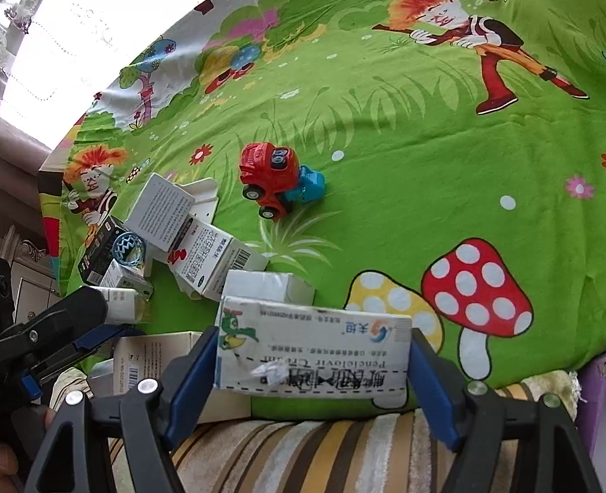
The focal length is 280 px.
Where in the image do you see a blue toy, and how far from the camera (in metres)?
(310, 183), 0.182 metres

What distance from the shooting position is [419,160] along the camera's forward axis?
168mm

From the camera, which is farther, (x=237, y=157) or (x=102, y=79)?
(x=102, y=79)

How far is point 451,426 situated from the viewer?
59mm

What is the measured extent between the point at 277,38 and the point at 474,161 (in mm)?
361

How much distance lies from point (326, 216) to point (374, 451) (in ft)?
0.46

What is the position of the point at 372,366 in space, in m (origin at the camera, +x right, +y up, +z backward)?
(0.025, -0.044, -0.095)

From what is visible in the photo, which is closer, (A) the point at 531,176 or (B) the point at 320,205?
(A) the point at 531,176

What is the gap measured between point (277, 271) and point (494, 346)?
0.454 feet

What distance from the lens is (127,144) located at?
0.43 metres

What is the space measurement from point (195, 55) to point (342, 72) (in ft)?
1.05

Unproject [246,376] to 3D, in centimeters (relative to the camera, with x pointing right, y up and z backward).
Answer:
(-1.9, -4.3, -8.6)

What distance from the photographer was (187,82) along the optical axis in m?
0.41

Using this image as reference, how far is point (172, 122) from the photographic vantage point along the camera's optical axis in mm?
412

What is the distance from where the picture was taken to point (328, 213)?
0.609ft

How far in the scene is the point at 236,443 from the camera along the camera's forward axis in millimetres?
118

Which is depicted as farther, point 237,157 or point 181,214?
point 237,157

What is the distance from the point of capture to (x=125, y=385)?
0.15 m
